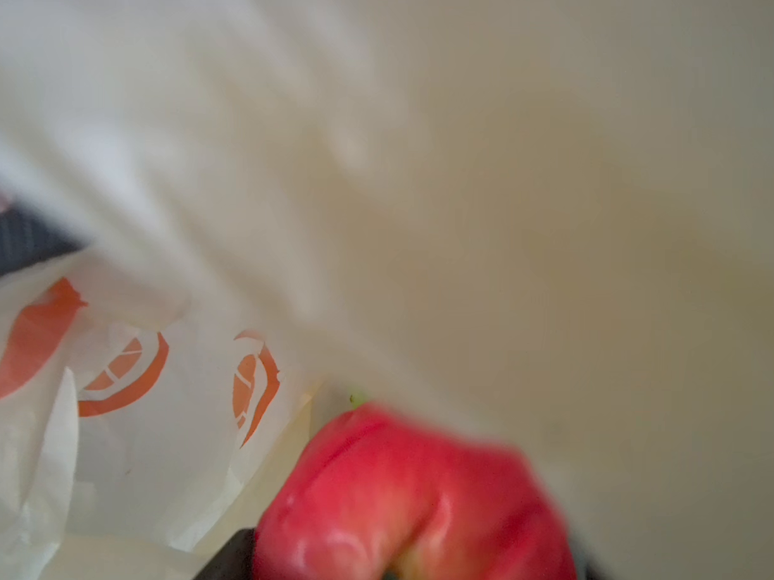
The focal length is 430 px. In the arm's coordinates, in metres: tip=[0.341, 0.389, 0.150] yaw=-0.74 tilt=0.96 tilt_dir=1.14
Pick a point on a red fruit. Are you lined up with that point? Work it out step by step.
Red fruit: pixel (412, 536)
Where the gripper would land if lowered straight down: (424, 551)
Error right in the image ≈ 0.005 m (measured in the arm's xy plane; from this camera angle, the point appears left of the landing spot)
Error up in the image ≈ 0.003 m
Image right, in the arm's axes = (cos(yaw), sin(yaw)) = (cos(-0.74), sin(-0.74)) = (0.738, -0.674)
Image up, in the arm's axes = (-sin(yaw), cos(yaw)) = (0.674, 0.738)
Move = error right · image right + error up · image up = 0.005 · (0.738, -0.674) + 0.003 · (0.674, 0.738) = (0.006, -0.001) m
Target = tip + move = (0.341, 0.389) + (0.006, -0.001) = (0.347, 0.388) m
Length of the move = √(0.006² + (-0.001)²) = 0.006 m
Lined up (within 0.02 m)? 0.006 < 0.02, so yes
